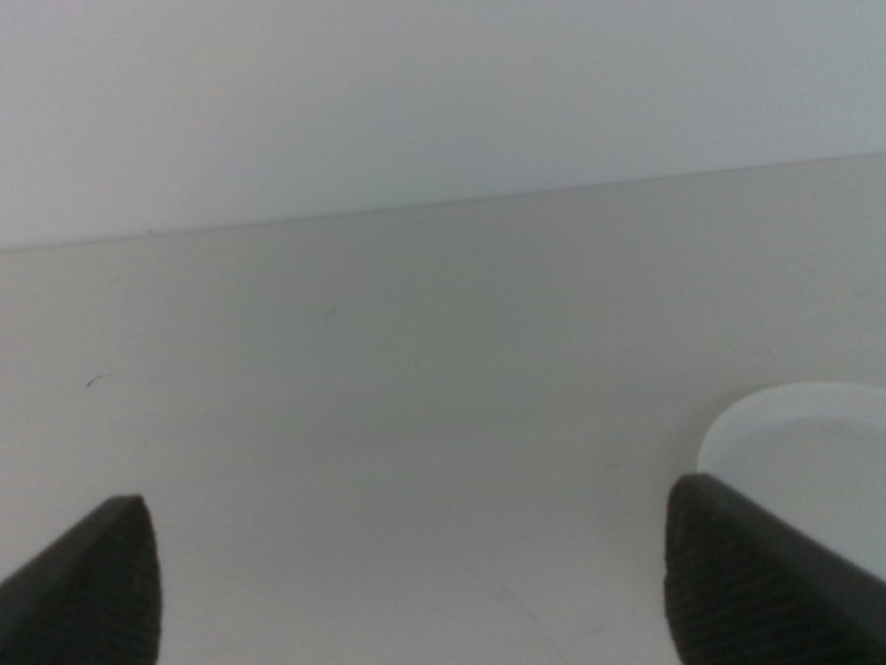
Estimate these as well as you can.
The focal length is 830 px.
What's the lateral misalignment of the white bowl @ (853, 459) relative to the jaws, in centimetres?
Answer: Right by 25.8 centimetres
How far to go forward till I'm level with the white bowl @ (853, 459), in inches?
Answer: Approx. 12.5 inches
